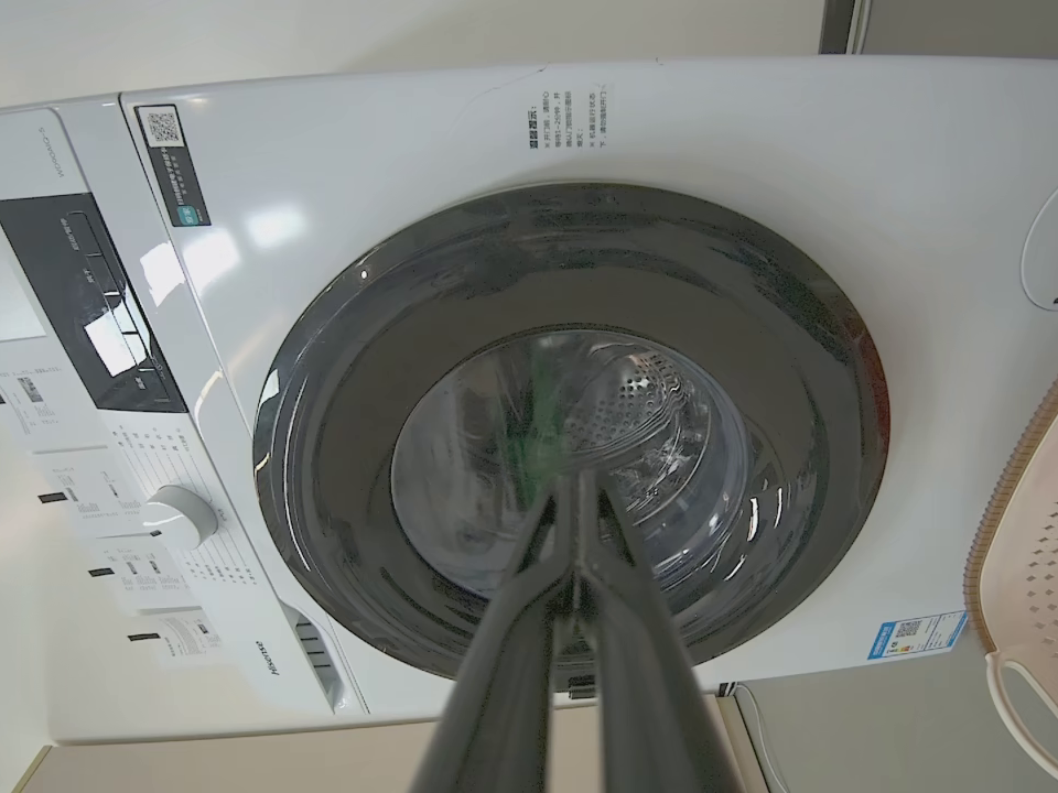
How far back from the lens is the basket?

Approximately 0.420 m.

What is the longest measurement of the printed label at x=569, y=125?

Approximately 0.047 m.

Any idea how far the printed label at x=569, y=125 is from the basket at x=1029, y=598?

Approximately 0.492 m.

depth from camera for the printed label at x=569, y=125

Approximately 0.311 m.

